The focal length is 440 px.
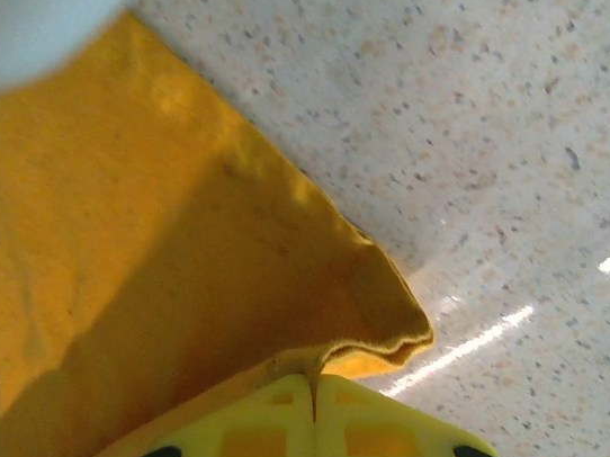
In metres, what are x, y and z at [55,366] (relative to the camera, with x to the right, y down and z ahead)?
(-0.128, 0.071, 0.224)

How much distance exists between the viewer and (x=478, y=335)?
16.6 cm

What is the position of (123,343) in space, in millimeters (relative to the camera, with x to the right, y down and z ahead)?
(-86, 55, 207)

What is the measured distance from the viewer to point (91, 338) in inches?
8.32

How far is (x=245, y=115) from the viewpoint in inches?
6.12

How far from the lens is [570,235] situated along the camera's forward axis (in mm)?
145

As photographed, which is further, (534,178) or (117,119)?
(117,119)

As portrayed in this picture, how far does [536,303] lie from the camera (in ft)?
0.512

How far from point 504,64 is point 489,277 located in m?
0.072

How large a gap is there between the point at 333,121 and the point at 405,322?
78 mm

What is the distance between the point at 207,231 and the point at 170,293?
36mm

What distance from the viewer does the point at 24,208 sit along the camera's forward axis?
19.1 cm

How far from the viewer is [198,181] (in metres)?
0.169

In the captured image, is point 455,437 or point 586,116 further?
point 586,116

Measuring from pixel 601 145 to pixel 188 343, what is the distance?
17.5 cm

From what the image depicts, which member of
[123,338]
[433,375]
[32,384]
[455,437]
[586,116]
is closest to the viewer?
[455,437]

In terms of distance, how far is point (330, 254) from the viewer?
0.546ft

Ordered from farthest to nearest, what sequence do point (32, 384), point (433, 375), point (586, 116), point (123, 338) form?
point (32, 384), point (123, 338), point (433, 375), point (586, 116)

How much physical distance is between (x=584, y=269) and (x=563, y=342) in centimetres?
3.0

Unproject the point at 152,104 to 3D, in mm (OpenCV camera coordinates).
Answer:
(-55, -45, 159)

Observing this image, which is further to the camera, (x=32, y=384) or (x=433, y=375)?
(x=32, y=384)

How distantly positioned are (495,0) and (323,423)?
0.407 feet

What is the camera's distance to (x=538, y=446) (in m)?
0.177
